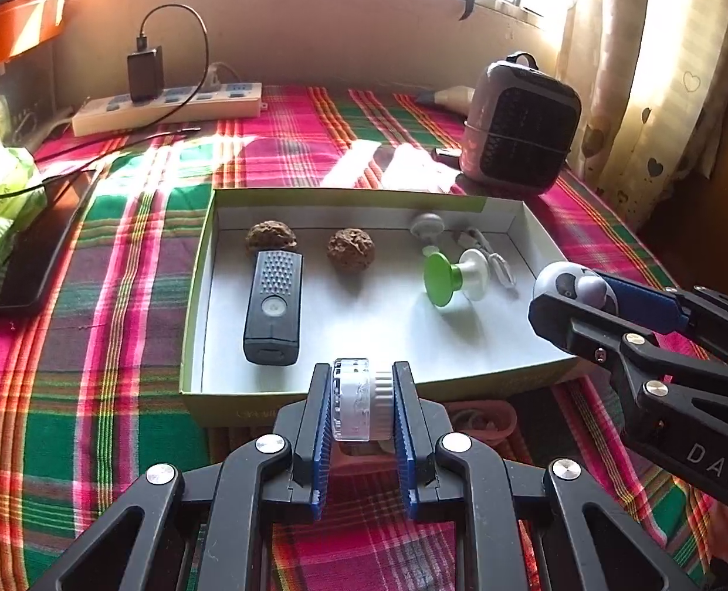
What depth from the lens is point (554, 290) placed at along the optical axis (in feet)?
0.45

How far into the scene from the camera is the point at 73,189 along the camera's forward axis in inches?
9.11

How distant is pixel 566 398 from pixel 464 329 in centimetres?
8.2

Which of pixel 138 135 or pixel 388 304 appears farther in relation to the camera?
pixel 138 135

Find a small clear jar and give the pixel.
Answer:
(361, 405)

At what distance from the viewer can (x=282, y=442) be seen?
0.260 feet

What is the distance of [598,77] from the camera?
38.1 cm

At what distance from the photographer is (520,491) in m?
0.07

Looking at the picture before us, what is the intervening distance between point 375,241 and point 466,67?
0.50 metres

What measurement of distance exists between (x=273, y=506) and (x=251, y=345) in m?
0.10

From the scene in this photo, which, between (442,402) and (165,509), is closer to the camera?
(165,509)

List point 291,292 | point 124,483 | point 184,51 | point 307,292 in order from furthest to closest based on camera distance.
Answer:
point 184,51, point 307,292, point 291,292, point 124,483

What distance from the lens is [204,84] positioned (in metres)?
0.36

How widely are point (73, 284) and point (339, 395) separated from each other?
0.21 meters

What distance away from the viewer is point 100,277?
0.643 feet

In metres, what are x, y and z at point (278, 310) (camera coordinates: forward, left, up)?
(0.176, 0.042, -0.008)

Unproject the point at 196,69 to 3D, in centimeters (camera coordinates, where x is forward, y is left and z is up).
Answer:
(43.7, 26.1, 34.9)

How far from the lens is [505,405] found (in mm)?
169
